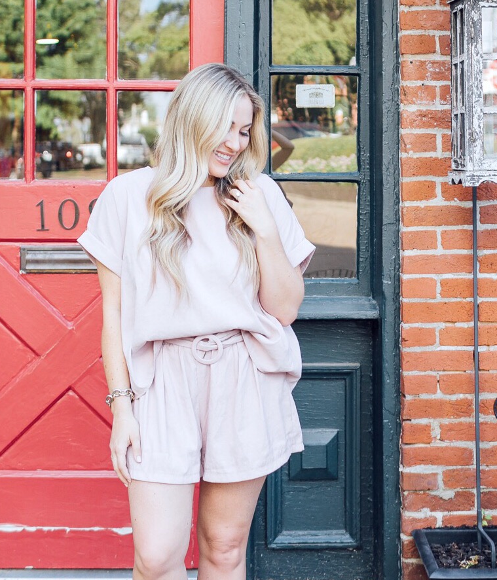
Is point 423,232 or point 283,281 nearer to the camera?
point 283,281

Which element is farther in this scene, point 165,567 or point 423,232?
point 423,232

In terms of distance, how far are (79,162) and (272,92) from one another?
0.81 meters

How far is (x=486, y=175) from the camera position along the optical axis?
3.00m

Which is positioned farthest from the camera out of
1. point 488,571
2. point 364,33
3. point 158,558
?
point 364,33

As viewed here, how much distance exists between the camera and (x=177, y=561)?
2.46 m

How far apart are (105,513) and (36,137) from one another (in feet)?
4.97

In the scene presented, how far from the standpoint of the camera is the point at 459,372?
11.0ft

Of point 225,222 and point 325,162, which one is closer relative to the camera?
point 225,222

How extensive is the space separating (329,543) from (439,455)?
598 mm

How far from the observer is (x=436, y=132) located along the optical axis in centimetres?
331

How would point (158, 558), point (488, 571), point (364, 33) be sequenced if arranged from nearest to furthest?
1. point (158, 558)
2. point (488, 571)
3. point (364, 33)

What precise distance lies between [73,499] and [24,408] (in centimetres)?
41

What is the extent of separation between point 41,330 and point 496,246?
1.78 metres

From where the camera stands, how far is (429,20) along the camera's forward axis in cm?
330

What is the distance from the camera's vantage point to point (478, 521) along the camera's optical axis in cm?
322

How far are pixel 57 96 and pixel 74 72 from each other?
0.39 feet

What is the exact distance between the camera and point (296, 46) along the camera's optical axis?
3.62m

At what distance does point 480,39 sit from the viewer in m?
3.02

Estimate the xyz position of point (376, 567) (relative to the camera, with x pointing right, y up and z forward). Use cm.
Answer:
(51, -110, 361)

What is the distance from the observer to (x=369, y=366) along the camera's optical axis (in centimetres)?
361

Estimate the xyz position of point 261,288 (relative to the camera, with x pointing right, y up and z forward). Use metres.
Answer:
(0.04, 0.00, 2.51)

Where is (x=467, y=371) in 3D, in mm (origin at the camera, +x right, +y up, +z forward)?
(806, -300, 3349)
